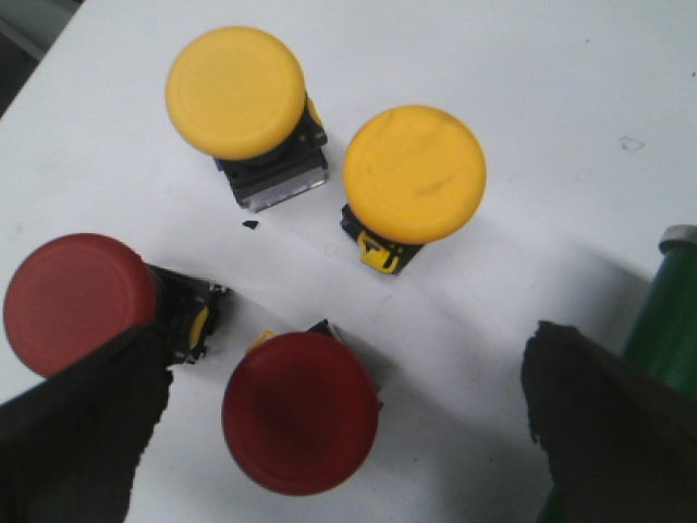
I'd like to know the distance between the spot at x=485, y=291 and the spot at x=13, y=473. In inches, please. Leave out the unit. 6.8
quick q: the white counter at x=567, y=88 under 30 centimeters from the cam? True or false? True.
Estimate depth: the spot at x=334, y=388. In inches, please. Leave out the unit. 5.1
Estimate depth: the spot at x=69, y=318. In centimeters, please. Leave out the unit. 13.5
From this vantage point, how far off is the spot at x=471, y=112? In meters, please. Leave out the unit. 0.219
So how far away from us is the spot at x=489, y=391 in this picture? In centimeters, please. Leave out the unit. 20.0
